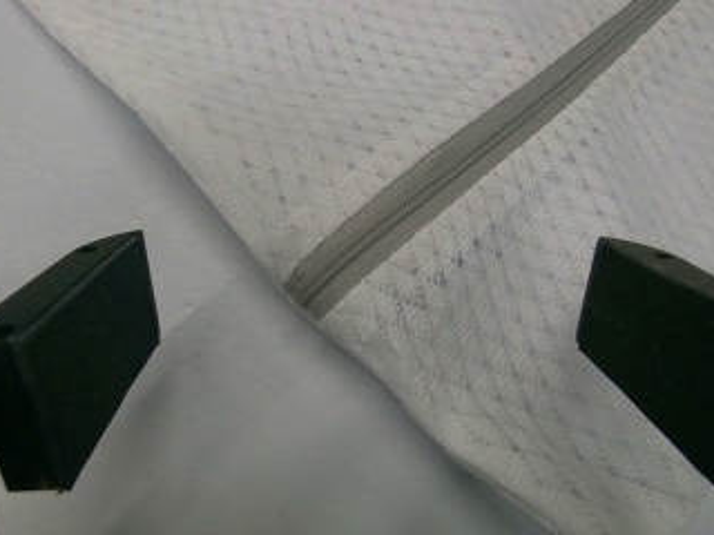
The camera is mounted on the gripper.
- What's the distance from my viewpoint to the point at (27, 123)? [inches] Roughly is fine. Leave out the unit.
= 5
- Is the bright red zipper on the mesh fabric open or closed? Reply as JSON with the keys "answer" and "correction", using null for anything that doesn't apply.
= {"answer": "closed", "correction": "The zipper is grey, not bright red."}
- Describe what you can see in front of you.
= A white mesh fabric item, perhaps a laundry bag, lies flat on a plain pale surface, with a grey zipper running diagonally across it. The two dark fingers of my gripper come in from the left and right edges, and they are apart with nothing held between them.
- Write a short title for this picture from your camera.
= Zippered white mesh between open gripper fingers
